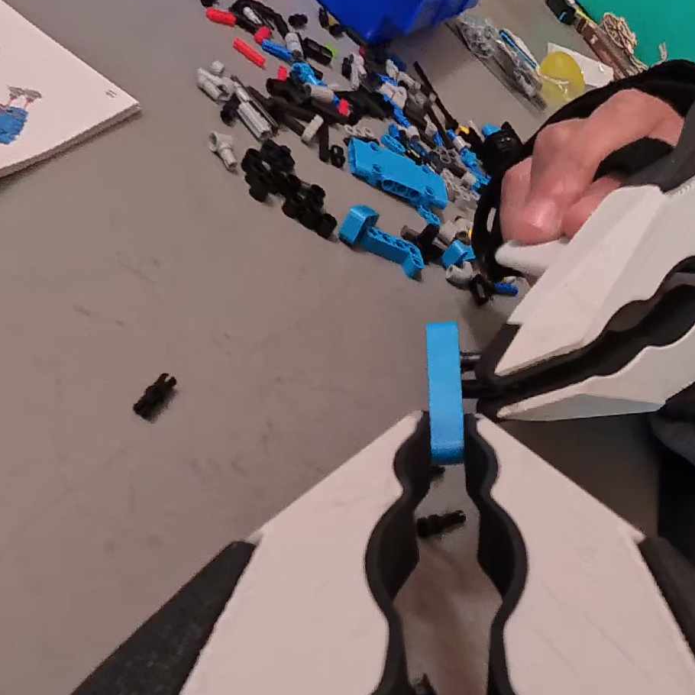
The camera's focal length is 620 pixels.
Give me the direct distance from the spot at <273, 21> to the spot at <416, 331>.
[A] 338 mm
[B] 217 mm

B

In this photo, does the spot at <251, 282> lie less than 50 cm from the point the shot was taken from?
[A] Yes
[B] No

A

